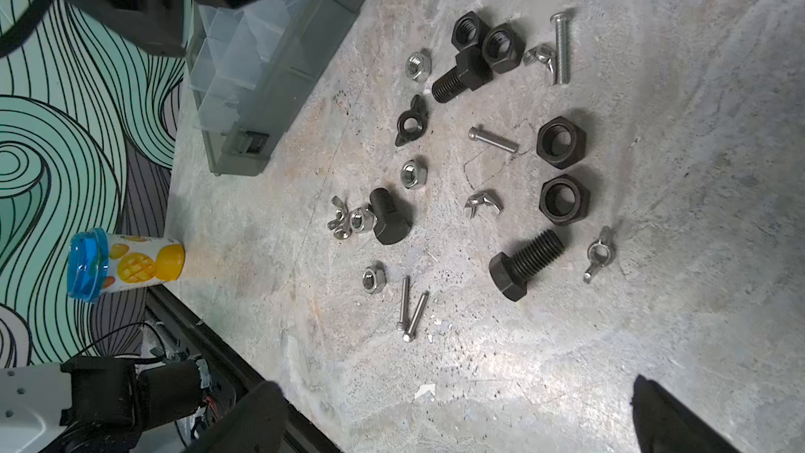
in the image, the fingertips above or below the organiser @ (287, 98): below
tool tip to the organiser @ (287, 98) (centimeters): 34.5
